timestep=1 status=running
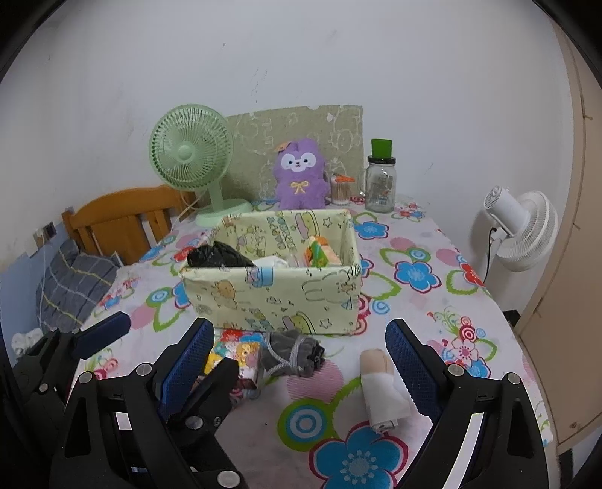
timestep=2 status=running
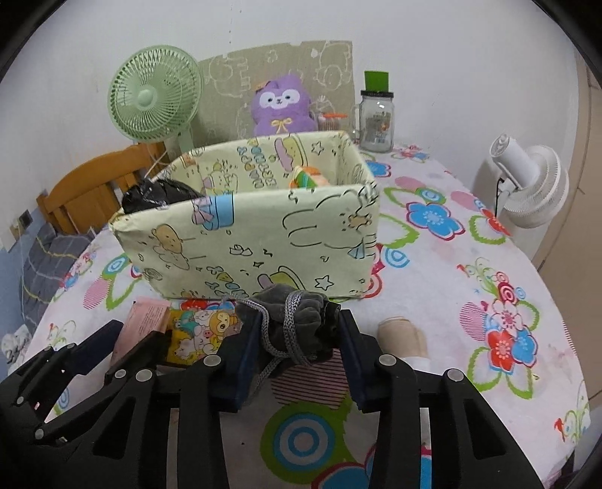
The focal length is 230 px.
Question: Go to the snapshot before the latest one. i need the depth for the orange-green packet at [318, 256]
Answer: 30.6 cm

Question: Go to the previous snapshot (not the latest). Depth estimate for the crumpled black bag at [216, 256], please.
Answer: 23.8 cm

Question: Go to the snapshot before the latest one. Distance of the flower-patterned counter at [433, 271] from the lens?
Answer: 34.4 cm

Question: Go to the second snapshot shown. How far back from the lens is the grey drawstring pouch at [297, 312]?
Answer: 11.3 cm

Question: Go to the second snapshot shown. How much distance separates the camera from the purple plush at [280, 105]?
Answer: 42.2 cm

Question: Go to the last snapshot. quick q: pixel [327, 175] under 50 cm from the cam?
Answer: yes

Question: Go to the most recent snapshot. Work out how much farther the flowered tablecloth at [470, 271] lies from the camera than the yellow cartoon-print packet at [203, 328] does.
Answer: 3.9 cm

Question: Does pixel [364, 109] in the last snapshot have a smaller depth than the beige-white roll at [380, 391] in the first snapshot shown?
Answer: no

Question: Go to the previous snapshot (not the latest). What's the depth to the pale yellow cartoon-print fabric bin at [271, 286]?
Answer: 22.5 cm

